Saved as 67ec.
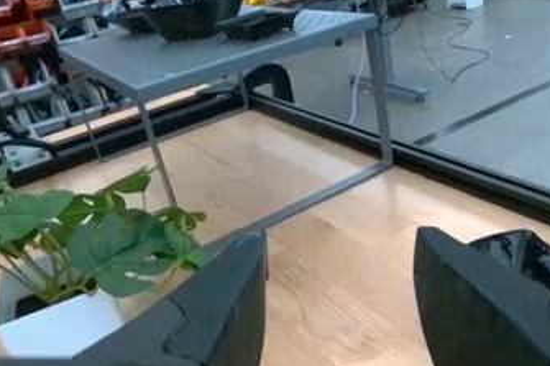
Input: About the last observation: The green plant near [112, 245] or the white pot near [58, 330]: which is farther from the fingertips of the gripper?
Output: The white pot.
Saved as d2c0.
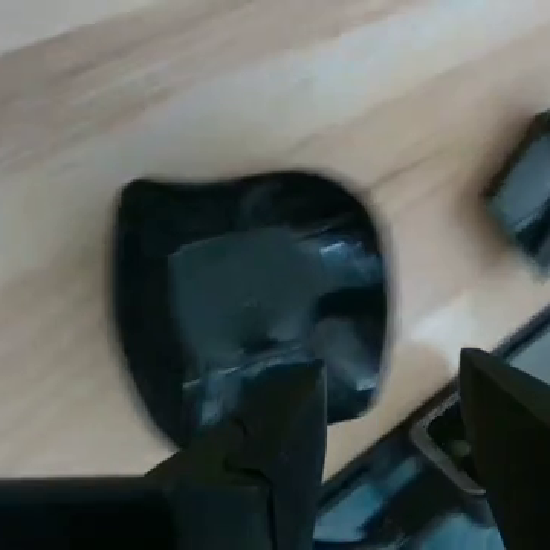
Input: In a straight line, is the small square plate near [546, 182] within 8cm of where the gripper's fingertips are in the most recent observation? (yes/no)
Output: No.
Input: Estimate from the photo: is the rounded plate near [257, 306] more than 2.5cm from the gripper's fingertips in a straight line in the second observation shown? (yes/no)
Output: Yes.
